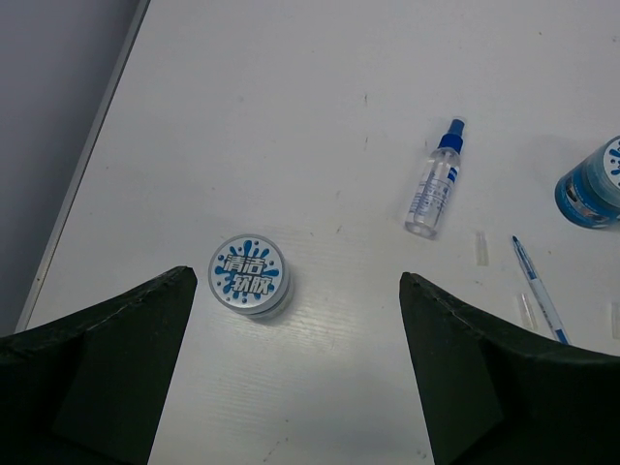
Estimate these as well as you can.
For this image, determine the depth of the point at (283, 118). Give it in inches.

16.8

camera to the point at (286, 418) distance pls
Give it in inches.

13.2

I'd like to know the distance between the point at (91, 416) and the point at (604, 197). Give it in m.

0.392

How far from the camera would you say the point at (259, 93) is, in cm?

43.9

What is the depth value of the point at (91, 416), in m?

0.083

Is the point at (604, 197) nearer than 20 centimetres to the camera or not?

No.

